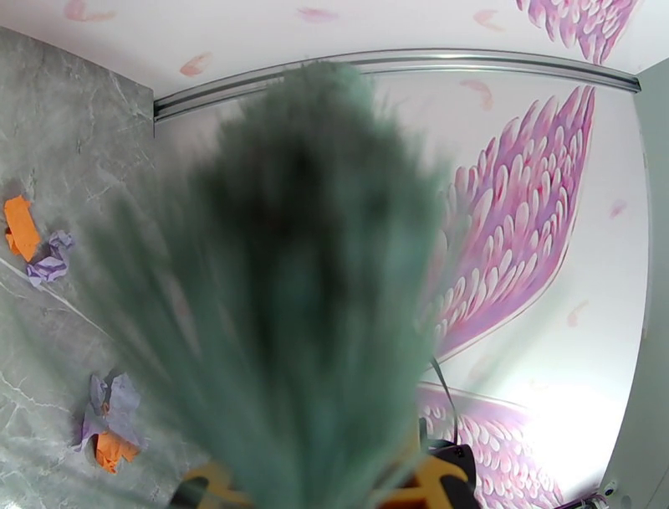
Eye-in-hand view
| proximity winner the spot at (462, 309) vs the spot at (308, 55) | the spot at (308, 55) |
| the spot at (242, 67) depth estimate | 19 inches |
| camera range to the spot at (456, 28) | 16 inches |
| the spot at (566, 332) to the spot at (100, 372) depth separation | 9 inches |
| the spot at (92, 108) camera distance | 13 inches |
